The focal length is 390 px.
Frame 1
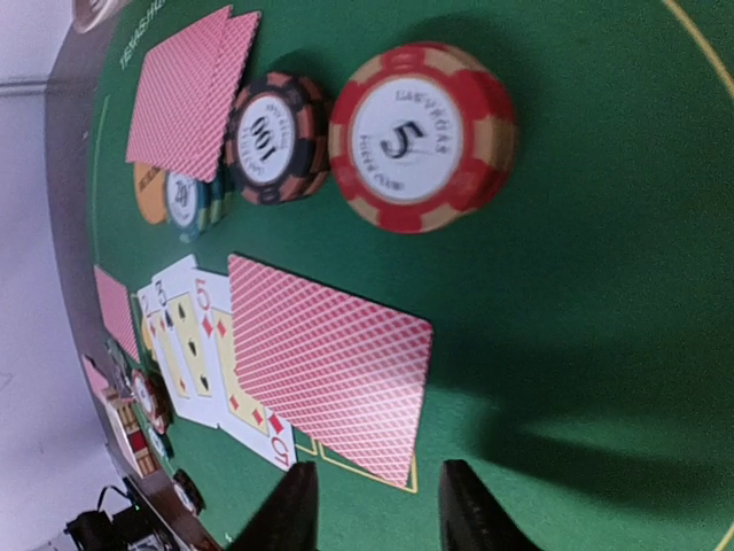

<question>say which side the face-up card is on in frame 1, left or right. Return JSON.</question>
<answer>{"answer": "left"}</answer>
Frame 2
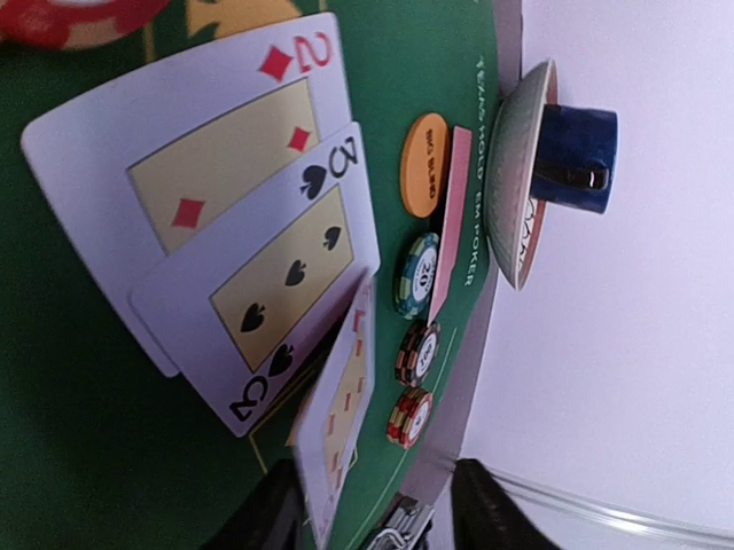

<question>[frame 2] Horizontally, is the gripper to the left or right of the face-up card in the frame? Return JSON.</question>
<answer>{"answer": "right"}</answer>
